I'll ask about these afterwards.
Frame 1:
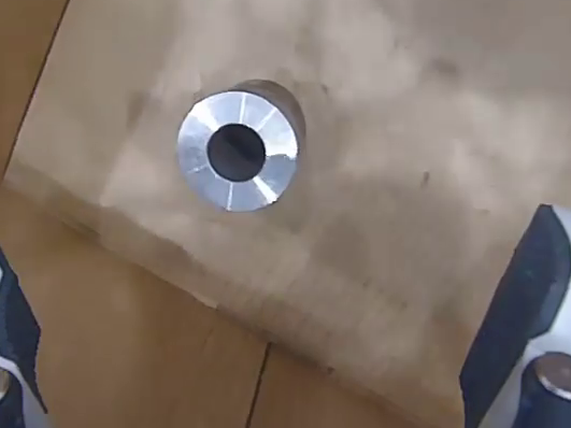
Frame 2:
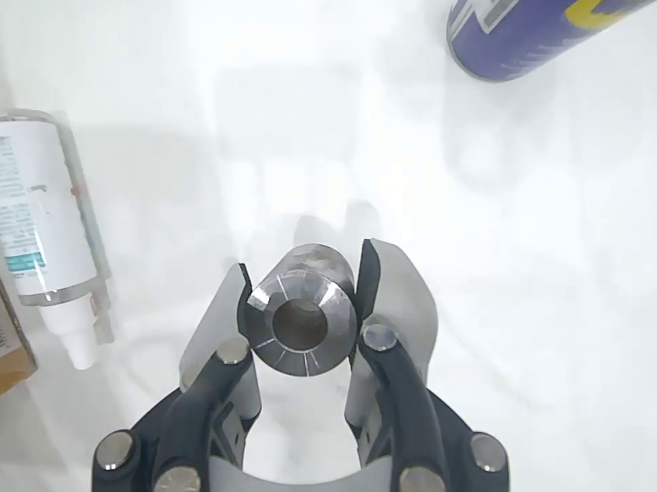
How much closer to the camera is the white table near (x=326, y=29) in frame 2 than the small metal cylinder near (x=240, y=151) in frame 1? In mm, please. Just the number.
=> 30
